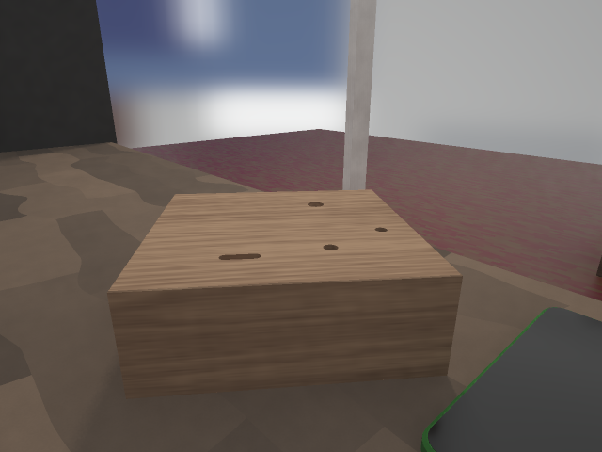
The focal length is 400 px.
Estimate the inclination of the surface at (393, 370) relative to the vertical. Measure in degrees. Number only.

0

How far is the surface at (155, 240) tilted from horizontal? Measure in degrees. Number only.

0

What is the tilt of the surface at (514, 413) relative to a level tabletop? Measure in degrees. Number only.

0

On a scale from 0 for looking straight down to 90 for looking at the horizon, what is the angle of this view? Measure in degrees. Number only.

70

